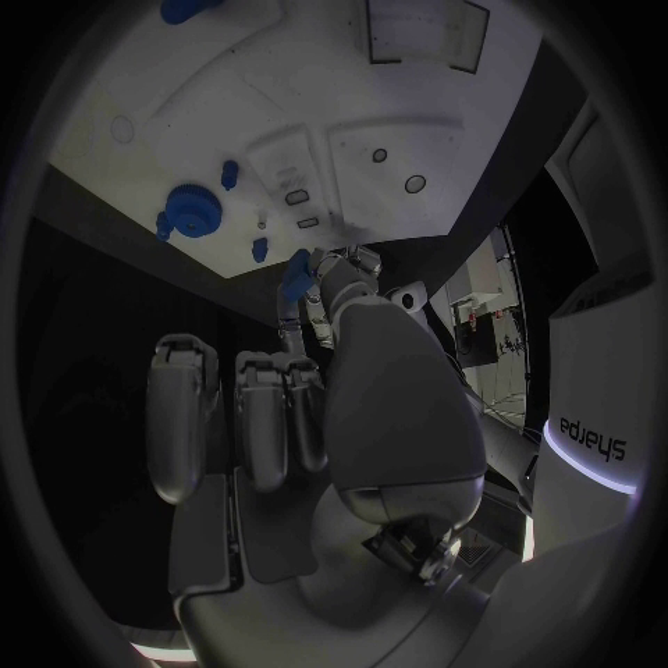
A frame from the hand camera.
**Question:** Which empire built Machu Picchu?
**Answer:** Machu Picchu was built by the Inca Empire.

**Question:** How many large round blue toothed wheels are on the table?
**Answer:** Just one.

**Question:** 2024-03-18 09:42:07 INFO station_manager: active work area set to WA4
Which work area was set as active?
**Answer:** The active work area was set to WA4.

**Question:** Pixel (203, 228) or the blue gear at (188, 210): which one is farther away from the camera?
**Answer:** Pixel (203, 228)

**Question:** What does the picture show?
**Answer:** A dim fisheye view shows a grey robotic hand near a white surface with several blue parts on it, with another robot arm at the right.

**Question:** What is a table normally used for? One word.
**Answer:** Support

